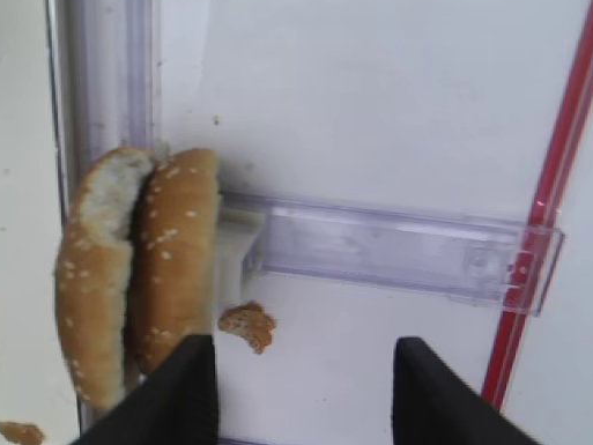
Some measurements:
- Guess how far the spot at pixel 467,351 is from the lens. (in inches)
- About 9.8 inches
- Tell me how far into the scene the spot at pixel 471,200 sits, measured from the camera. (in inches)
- About 8.7 inches
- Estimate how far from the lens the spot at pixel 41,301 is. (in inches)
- About 10.4 inches
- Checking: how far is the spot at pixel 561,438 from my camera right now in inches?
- About 10.3 inches
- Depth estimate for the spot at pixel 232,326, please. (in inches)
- About 10.1 inches
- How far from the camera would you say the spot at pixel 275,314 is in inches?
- About 10.0 inches
